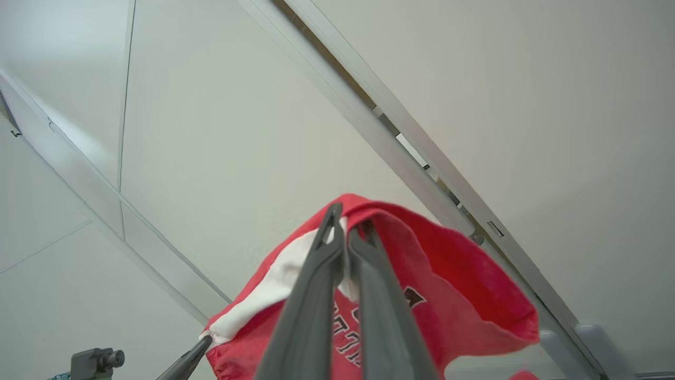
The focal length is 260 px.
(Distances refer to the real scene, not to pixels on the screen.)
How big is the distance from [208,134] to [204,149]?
0.164ft

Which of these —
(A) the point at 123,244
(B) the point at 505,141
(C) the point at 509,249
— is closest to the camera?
(B) the point at 505,141

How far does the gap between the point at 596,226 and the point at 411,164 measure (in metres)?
0.271

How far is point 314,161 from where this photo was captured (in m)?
0.518

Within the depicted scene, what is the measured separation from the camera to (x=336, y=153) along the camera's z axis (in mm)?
487

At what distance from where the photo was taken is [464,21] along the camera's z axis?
314mm

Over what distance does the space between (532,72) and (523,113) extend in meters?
0.050

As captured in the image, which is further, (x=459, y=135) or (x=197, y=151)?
(x=197, y=151)

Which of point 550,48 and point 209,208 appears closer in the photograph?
point 550,48

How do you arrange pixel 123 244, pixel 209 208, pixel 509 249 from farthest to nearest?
pixel 123 244 > pixel 209 208 > pixel 509 249

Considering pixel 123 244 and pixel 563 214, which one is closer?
pixel 563 214

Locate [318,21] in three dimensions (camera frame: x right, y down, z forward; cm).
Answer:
(-2.8, -25.0, 38.3)

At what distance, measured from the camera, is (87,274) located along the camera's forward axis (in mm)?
996

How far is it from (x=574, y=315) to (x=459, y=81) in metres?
0.442

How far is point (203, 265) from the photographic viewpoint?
98.4 cm

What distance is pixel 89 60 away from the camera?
664 mm

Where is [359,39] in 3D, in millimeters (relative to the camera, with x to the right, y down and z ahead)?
(32, -217, 373)

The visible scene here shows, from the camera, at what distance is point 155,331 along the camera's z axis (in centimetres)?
95.7

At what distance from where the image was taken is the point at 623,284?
0.368 meters

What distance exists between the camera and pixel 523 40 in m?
0.298

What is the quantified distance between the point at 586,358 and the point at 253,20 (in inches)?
32.87

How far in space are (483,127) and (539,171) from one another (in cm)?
9.6

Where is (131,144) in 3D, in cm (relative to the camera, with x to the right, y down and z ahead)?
(-63.4, -13.7, 78.4)
